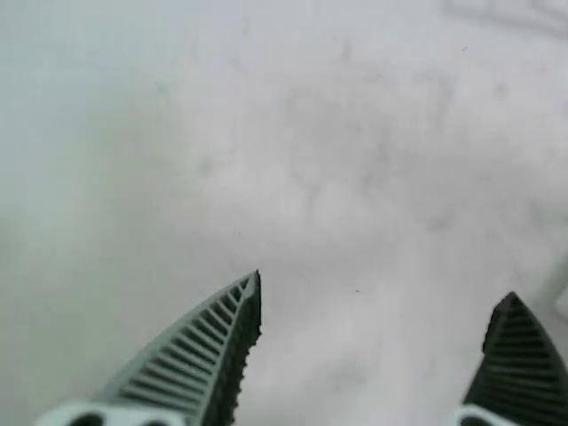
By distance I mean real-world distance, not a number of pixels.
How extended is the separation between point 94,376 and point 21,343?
1.63 inches

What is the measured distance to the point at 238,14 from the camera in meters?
0.204

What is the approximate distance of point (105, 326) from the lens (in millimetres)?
181

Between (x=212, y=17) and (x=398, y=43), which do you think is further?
(x=212, y=17)

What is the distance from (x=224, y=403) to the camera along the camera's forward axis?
87mm

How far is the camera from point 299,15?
19.8 cm

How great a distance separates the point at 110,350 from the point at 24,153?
112 mm

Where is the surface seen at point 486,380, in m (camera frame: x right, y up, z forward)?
(0.045, -0.037, 0.089)

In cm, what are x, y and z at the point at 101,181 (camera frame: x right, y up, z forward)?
(-8.9, 1.6, 19.7)

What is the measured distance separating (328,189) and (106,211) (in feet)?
0.351

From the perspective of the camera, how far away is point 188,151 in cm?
19.3

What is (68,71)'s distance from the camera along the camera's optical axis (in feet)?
0.704

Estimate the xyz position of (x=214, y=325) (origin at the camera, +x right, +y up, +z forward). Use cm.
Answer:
(-1.8, -2.9, 10.3)

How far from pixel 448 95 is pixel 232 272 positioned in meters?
0.123

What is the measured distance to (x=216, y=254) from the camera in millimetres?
179

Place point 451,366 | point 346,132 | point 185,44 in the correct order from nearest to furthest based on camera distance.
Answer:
1. point 451,366
2. point 346,132
3. point 185,44

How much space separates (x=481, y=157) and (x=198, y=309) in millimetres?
133

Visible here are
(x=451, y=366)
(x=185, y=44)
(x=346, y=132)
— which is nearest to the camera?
(x=451, y=366)

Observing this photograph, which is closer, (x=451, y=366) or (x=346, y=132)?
(x=451, y=366)

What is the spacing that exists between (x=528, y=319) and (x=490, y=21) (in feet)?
0.464

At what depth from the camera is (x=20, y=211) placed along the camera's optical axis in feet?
0.660

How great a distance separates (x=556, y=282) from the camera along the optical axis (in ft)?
0.507

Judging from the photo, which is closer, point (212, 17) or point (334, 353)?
point (334, 353)
